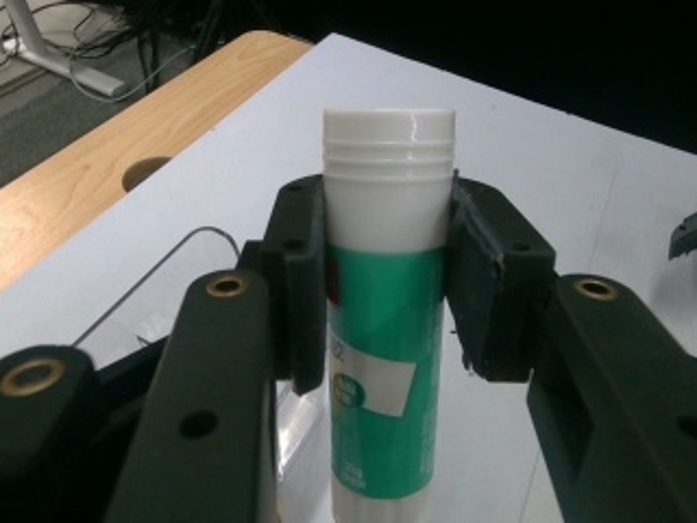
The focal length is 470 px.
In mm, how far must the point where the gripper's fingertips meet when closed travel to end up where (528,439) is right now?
181

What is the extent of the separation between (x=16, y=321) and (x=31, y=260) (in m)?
0.07

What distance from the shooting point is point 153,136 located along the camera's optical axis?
1.306 feet

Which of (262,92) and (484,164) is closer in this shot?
(484,164)

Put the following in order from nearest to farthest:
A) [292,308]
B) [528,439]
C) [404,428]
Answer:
[292,308]
[404,428]
[528,439]

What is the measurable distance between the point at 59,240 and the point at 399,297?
304 millimetres

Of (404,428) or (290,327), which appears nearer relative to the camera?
(290,327)

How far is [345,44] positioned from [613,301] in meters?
0.47

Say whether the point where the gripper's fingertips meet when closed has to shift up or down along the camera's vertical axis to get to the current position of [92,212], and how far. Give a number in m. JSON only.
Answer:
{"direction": "up", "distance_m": 0.031}

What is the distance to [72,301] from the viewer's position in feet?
0.88

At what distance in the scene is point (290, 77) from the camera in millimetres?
434

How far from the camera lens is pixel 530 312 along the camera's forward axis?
0.254 feet

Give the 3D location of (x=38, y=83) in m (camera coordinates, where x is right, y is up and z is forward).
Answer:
(-1.020, 0.584, 1.551)

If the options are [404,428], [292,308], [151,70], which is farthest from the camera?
[151,70]

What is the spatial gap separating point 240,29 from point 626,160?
50.73 inches

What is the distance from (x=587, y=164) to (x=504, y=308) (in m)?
0.36

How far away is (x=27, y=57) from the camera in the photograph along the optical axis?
1548 mm

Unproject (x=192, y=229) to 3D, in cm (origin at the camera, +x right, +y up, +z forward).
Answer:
(-10.1, 2.1, 30.8)

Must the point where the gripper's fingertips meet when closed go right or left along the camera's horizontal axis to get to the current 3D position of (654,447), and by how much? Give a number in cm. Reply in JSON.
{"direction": "right", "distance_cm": 2.6}

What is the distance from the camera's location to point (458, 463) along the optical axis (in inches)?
8.93

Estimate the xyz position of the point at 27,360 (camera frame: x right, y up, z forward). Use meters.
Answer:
(-0.041, -0.013, 0.061)

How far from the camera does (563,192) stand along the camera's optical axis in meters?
0.36

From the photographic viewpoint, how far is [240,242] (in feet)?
1.00

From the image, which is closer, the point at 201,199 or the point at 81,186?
the point at 201,199

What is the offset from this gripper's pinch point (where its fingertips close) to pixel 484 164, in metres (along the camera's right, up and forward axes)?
(0.102, 0.072, 0.266)

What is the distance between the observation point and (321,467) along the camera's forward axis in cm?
22.1

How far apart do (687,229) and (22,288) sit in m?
0.38
